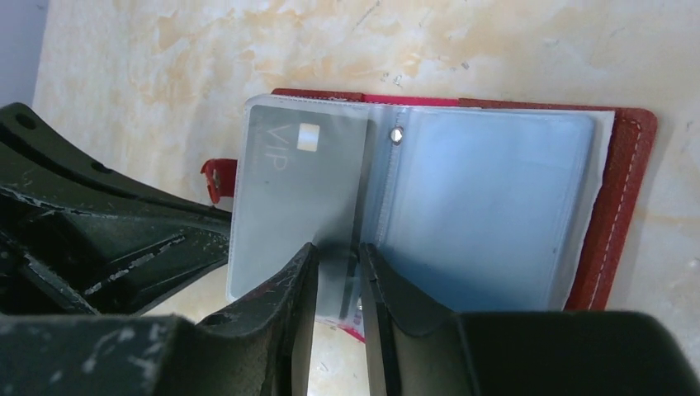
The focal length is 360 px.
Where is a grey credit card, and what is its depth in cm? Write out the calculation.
Pixel: (302, 176)
Edges: (235, 200), (356, 214)
Apparent size = sqrt((356 - 235)^2 + (214 - 200)^2) = 122 px
Physical size ≈ 5.4 cm
Distance = focal length * physical size / apparent size = 360 * 5.4 / 122 = 15.9 cm
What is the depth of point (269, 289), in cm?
9.4
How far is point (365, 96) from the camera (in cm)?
15.9
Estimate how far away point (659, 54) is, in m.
0.101
